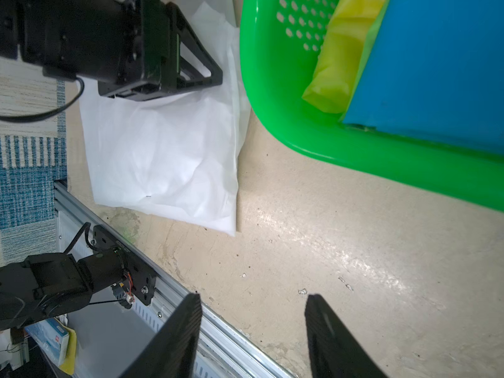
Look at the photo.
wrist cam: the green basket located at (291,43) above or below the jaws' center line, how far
Up 0.105 m.
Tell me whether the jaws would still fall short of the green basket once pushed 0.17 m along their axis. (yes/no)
No.
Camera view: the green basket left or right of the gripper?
Right.
